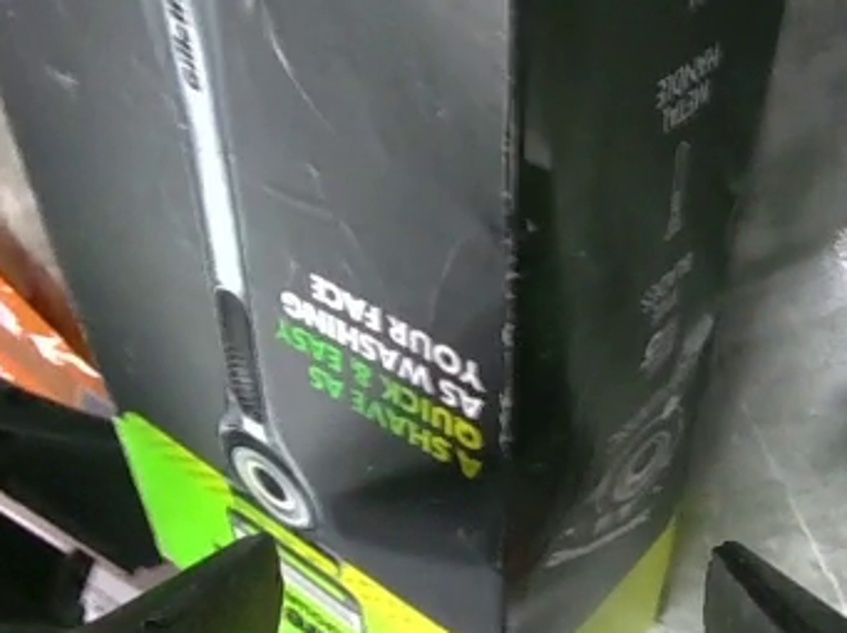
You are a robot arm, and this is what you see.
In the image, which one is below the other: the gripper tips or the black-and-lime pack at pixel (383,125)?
The gripper tips

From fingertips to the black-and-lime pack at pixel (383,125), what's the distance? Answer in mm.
Around 73mm

